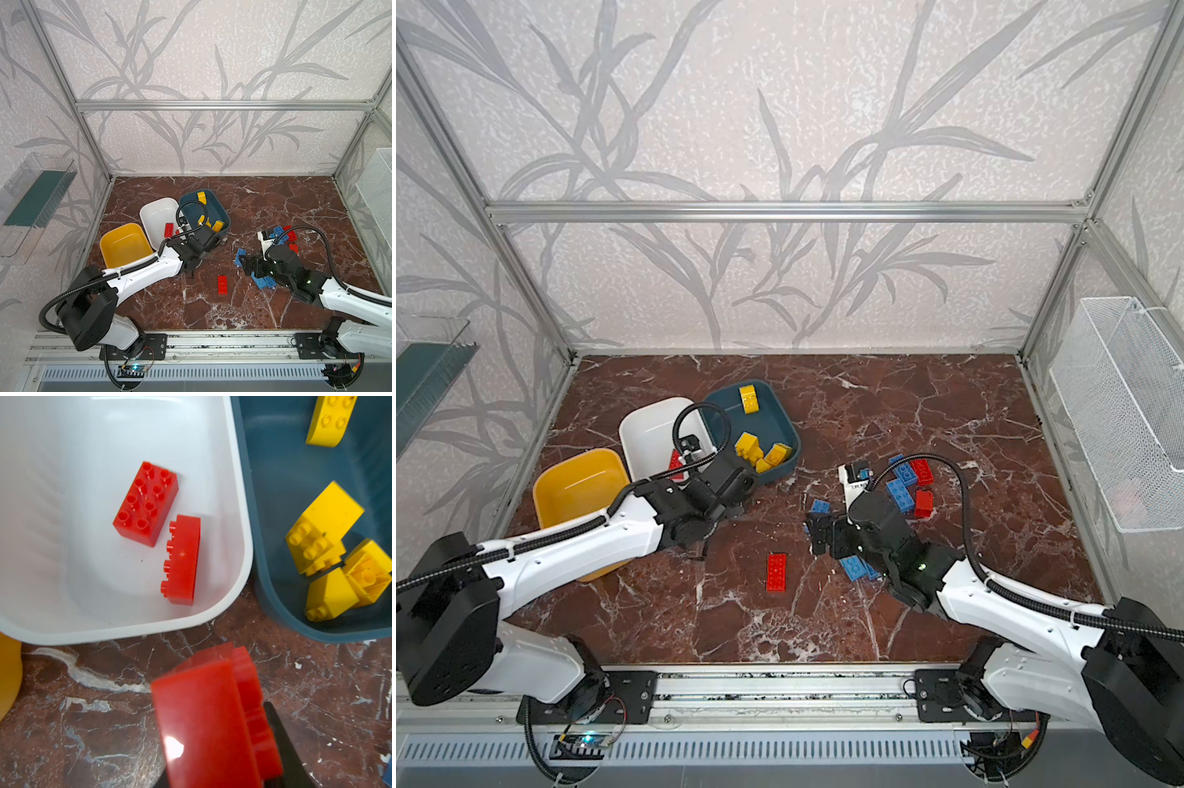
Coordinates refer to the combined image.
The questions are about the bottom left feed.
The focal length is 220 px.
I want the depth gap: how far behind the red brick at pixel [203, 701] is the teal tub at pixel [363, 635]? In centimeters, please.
8
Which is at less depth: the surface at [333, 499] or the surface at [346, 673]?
surface at [333, 499]
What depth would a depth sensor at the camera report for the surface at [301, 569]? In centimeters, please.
19
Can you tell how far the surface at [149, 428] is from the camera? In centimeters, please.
24
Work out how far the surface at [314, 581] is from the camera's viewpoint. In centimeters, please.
20
